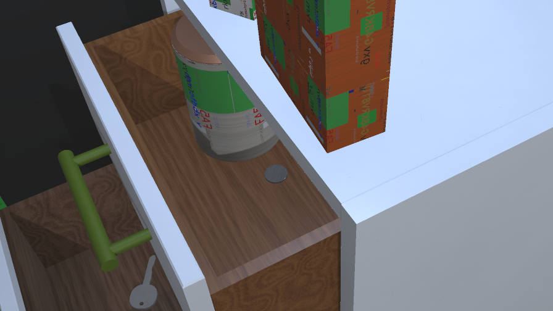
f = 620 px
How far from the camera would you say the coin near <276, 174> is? About 19.3 inches from the camera.
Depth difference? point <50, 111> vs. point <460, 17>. by 21.1 inches
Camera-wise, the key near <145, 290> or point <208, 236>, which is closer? Point <208, 236> is closer.
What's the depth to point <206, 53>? Roughly 16.7 inches from the viewpoint.
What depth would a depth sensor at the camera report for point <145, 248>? Close to 24.1 inches.
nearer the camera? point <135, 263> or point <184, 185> Point <184, 185>.
